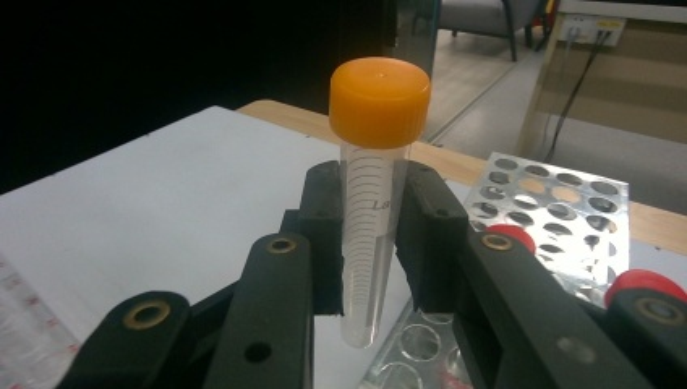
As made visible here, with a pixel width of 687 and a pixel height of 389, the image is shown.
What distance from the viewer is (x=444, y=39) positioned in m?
3.732

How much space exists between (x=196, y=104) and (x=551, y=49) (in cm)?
123.7

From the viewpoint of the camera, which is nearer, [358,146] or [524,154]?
[358,146]

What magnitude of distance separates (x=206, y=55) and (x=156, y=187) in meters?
0.767

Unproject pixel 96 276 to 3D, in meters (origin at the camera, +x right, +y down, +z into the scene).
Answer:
(-0.211, 0.070, 0.298)

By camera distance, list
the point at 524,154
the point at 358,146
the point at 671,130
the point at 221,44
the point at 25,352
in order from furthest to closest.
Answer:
the point at 524,154 → the point at 671,130 → the point at 221,44 → the point at 25,352 → the point at 358,146

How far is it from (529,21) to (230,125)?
11.847 feet

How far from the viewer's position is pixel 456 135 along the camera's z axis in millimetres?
1993

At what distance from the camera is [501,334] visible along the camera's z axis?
0.185 feet

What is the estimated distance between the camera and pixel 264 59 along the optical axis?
1.241 meters

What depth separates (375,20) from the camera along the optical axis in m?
1.366

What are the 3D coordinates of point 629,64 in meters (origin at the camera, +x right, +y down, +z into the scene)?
(0.936, -0.426, 1.143)

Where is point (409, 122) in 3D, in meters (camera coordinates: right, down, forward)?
(0.012, -0.014, 0.066)

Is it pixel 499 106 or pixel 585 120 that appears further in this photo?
pixel 499 106

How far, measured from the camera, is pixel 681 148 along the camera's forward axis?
1.818 meters

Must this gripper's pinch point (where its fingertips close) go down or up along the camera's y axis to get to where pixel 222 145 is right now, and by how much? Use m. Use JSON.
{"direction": "up", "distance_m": 0.074}

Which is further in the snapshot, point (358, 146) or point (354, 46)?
point (354, 46)

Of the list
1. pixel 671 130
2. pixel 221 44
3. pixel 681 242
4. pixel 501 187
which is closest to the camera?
pixel 501 187

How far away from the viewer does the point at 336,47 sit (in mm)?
1347

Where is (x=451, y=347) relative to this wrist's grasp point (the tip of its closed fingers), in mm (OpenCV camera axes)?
(42, 66, 54)

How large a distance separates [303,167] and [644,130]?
1339mm

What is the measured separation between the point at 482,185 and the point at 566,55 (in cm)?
128.0

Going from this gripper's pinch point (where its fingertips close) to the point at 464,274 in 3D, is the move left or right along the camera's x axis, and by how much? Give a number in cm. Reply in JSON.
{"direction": "right", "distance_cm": 1.7}

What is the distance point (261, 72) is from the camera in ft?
4.090

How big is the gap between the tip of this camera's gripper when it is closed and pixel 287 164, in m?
0.338

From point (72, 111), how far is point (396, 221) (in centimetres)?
92.2

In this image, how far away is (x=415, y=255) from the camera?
84 mm
